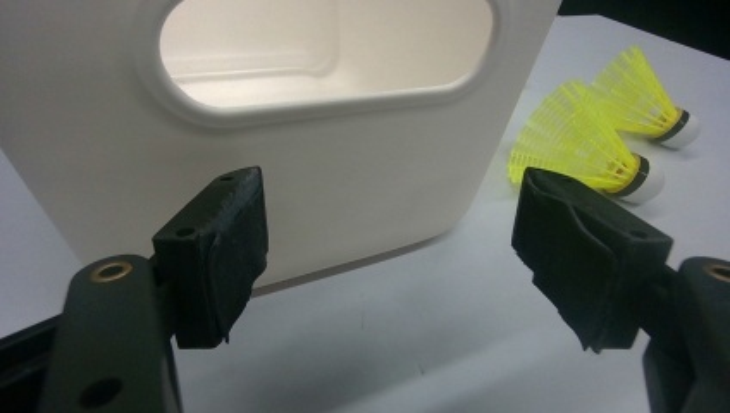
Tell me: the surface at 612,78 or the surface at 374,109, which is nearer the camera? the surface at 374,109
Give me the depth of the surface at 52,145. 8.6 cm
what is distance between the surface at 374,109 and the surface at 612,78 27.4 cm
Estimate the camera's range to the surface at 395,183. 13.8 cm
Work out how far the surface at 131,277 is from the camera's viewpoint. 6.9 cm
